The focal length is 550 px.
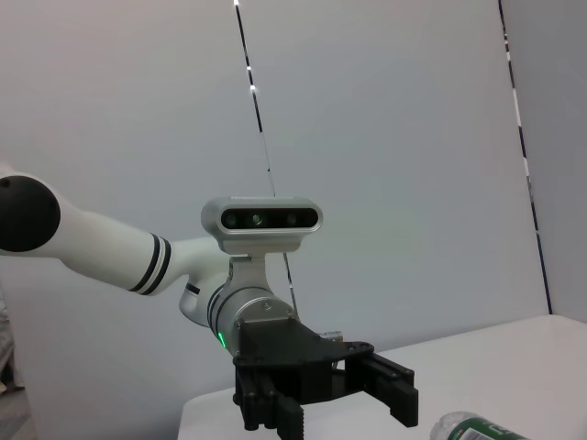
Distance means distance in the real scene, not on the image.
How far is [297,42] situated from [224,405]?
0.541m

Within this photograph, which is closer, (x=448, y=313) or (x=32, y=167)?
(x=32, y=167)

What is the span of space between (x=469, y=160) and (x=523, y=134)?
0.098m

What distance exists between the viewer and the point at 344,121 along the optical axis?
0.861m

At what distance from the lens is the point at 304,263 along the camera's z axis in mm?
866

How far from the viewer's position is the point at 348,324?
0.879 metres

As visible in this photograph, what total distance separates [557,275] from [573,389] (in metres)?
0.303

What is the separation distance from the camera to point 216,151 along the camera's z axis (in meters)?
0.834

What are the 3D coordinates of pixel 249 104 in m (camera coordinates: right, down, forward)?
(-0.077, -0.176, 0.839)

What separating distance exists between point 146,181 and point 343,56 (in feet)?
1.159

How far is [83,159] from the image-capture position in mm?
807

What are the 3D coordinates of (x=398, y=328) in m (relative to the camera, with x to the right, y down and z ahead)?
(0.158, 0.172, 0.889)

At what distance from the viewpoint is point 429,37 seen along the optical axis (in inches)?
34.41

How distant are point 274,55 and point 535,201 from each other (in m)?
0.476

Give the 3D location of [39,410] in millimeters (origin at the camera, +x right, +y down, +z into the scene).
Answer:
(-378, 275, 816)

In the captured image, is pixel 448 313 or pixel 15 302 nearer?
pixel 15 302

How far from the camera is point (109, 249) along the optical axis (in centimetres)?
49.1

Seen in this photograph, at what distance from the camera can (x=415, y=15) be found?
86.9 cm

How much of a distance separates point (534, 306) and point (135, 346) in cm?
63.5

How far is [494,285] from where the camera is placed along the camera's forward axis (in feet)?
2.978
